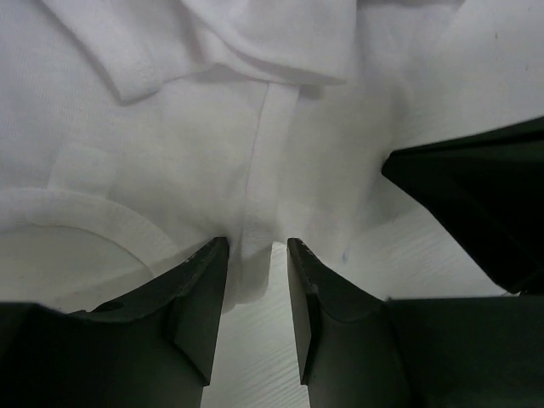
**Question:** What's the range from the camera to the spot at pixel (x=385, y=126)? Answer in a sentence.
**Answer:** The depth at the spot at pixel (x=385, y=126) is 6.7 inches.

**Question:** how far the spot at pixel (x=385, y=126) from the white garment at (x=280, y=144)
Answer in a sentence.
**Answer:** The spot at pixel (x=385, y=126) and the white garment at (x=280, y=144) are 2.4 inches apart.

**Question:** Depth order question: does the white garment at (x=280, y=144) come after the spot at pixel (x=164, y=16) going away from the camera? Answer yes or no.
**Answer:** yes

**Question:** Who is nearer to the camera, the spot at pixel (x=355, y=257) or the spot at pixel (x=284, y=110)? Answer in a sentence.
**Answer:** In this photo, of the spot at pixel (x=355, y=257) and the spot at pixel (x=284, y=110), the one closer to the camera is the spot at pixel (x=284, y=110).

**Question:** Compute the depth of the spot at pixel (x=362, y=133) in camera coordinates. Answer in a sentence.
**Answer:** The z-distance from the camera to the spot at pixel (x=362, y=133) is 6.6 inches.

